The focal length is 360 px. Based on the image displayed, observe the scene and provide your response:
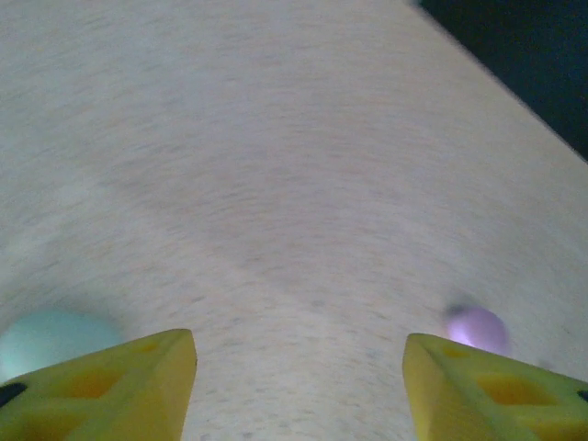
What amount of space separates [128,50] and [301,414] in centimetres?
30.6

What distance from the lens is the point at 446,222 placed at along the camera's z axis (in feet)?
1.237

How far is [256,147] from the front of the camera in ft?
0.992

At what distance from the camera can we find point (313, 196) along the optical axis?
1.029 feet

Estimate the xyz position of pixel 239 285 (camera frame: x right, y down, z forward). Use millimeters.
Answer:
(-40, 48, 264)

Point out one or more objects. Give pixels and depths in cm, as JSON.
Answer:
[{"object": "mint blob", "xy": [50, 338], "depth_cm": 18.5}]

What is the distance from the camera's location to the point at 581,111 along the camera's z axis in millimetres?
488

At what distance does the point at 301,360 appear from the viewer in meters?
0.269

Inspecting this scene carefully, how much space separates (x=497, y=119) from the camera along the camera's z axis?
472mm

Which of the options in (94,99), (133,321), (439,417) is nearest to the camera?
(439,417)

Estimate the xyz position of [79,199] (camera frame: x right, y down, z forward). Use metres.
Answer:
(-0.141, -0.013, 0.234)

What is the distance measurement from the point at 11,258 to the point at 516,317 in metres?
0.454

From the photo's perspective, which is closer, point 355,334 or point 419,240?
point 355,334

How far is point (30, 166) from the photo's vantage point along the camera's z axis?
22.7cm

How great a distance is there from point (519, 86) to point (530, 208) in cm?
17.5

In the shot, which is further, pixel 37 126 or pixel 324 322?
pixel 324 322

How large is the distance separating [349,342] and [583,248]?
40.1 cm

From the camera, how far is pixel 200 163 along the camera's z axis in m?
0.277
